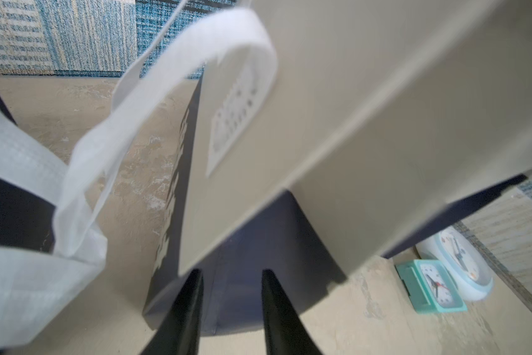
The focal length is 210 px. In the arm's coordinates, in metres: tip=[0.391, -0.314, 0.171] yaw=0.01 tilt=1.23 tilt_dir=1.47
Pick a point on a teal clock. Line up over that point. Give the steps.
Teal clock: at (432, 284)
Going straight down, the gripper lands at: (186, 327)
Offset right in the picture ≈ 0.332 m
Offset up in the picture ≈ 0.052 m
Picture right, in the arm's axes = (cos(yaw), sin(yaw)) = (cos(0.01), sin(0.01)) = (1.000, 0.010)
Picture up, in the arm's axes = (-sin(yaw), cos(yaw)) = (-0.010, 1.000)
Move = offset right · picture right + offset up · picture up = 0.332 · (1.000, 0.010) + 0.052 · (-0.010, 1.000) = (0.331, 0.055) m
Target = tip + move = (0.391, -0.314) + (0.331, 0.055) = (0.722, -0.259) m
Distance to move = √(0.331² + 0.055²) = 0.336 m
Already lined up (within 0.02 m)? 0.336 ≥ 0.02, so no
